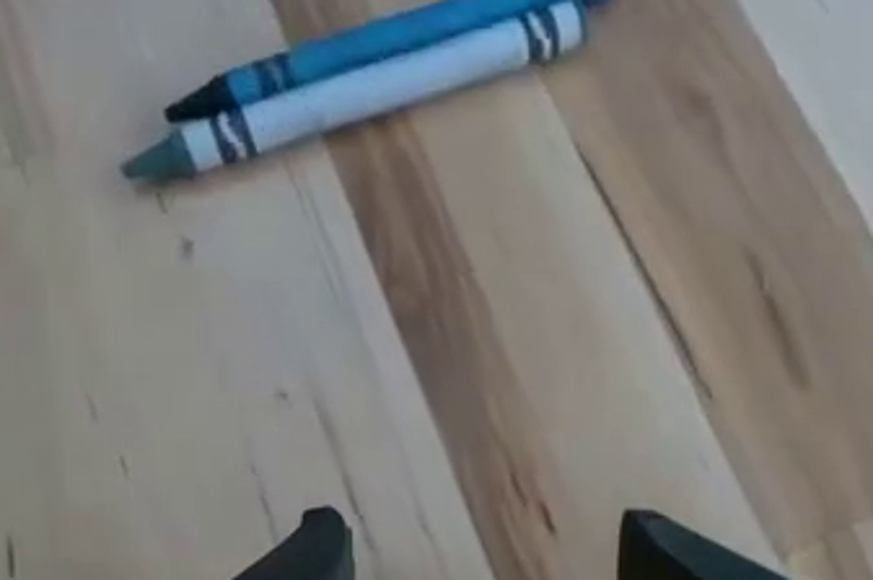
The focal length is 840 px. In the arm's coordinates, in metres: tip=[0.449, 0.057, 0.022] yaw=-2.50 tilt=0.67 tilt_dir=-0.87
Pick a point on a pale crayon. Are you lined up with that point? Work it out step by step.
Pale crayon: at (389, 86)
Spot straight below the gripper: (495, 568)
Offset right in the image ≈ -0.017 m
Offset up in the image ≈ 0.088 m
Image right, in the arm's axes = (cos(yaw), sin(yaw)) = (cos(-2.50), sin(-2.50)) = (-0.801, -0.598)
Image up, in the arm's axes = (-sin(yaw), cos(yaw)) = (0.598, -0.801)
Move = offset right * image right + offset up * image up = -0.017 * (-0.801, -0.598) + 0.088 * (0.598, -0.801) = (0.066, -0.060) m
Target = tip + move = (0.449, 0.057) + (0.066, -0.060) = (0.515, -0.003) m
Length of the move = sqrt(0.066^2 + (-0.060)^2) = 0.089 m
Lined up (within 0.02 m)? 0.089 >= 0.02, so no
